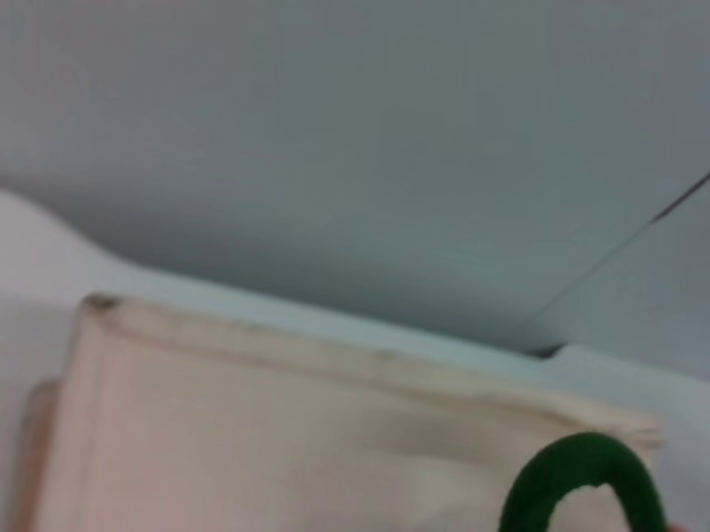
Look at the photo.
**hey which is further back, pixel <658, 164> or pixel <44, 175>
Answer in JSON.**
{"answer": "pixel <658, 164>"}

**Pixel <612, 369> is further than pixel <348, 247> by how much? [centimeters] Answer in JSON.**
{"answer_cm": 14.3}

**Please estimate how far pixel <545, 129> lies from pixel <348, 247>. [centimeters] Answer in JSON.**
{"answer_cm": 12.3}

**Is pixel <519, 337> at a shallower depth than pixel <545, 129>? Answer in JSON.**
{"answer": false}

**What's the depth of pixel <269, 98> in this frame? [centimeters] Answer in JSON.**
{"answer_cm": 28.3}

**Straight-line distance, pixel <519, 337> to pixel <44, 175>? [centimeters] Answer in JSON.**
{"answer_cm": 33.1}

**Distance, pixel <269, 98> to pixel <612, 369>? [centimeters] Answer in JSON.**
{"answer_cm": 36.9}

